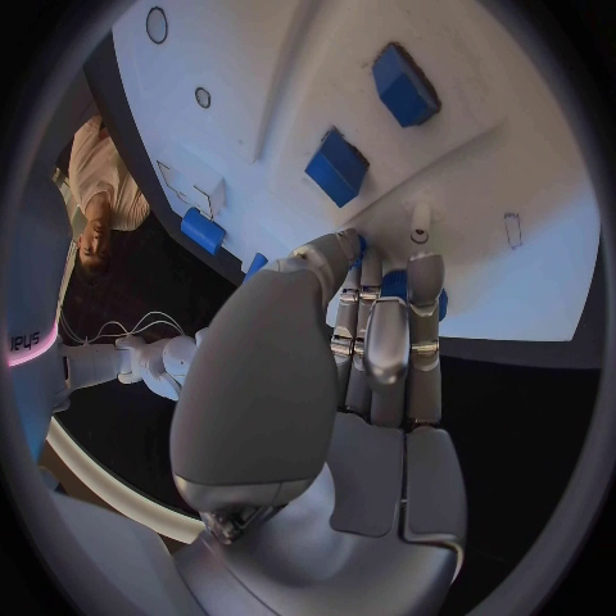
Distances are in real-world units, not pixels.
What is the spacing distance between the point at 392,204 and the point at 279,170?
66 mm

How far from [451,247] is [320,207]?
8.1 centimetres

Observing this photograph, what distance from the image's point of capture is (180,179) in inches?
4.52

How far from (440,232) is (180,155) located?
0.658ft

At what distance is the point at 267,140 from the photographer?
0.080m

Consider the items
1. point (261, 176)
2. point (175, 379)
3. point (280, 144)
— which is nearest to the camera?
point (280, 144)

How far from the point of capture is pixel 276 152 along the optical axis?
85mm

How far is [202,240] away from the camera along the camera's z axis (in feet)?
0.647

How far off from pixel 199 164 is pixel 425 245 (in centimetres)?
18.0

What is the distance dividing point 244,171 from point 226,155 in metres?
0.017

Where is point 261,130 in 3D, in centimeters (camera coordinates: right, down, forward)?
(-2.6, -7.4, 7.0)

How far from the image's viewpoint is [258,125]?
2.62 inches

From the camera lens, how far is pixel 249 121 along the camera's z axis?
0.066 metres

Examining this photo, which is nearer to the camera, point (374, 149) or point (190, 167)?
point (374, 149)

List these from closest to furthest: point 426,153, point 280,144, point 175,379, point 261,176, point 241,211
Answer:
point 426,153
point 280,144
point 261,176
point 241,211
point 175,379

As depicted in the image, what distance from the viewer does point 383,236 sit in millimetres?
102

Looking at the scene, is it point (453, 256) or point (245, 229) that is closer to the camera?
point (453, 256)

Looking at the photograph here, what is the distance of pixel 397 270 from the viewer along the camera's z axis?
0.392 ft

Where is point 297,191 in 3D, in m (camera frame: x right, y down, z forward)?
(-0.008, -0.058, 0.098)

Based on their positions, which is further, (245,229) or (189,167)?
(245,229)

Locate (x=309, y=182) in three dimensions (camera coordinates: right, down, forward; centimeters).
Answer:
(-0.1, -5.6, 8.7)

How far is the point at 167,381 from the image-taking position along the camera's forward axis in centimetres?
25.9

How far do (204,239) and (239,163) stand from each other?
5.06 inches
